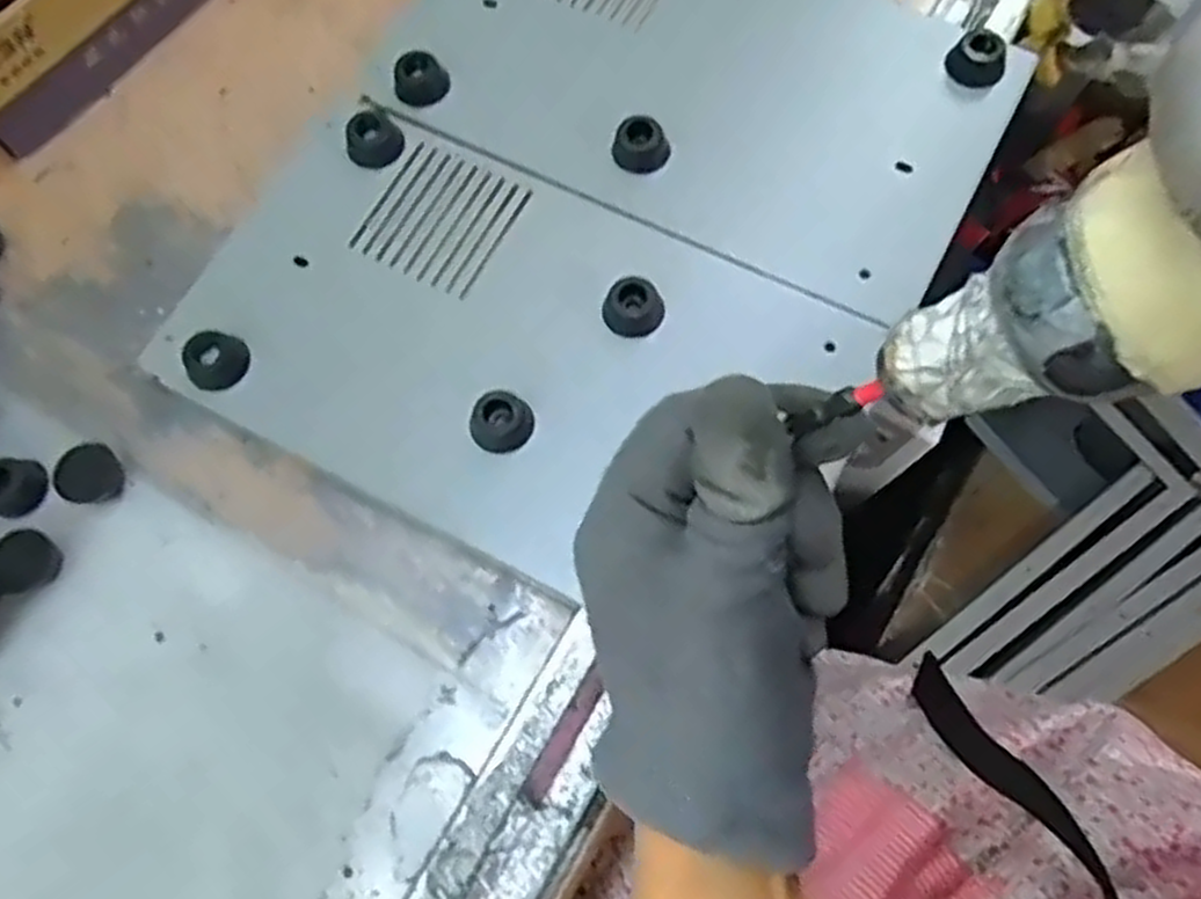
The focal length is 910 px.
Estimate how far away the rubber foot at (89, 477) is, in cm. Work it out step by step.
Edges: (52, 473), (125, 473)
Physical span ≈ 2.9 cm
Span in pixels = 125 - 52 = 73 px
Depth = focal length · physical span / span in pixels = 910 · 2.9 / 73 = 36.2 cm
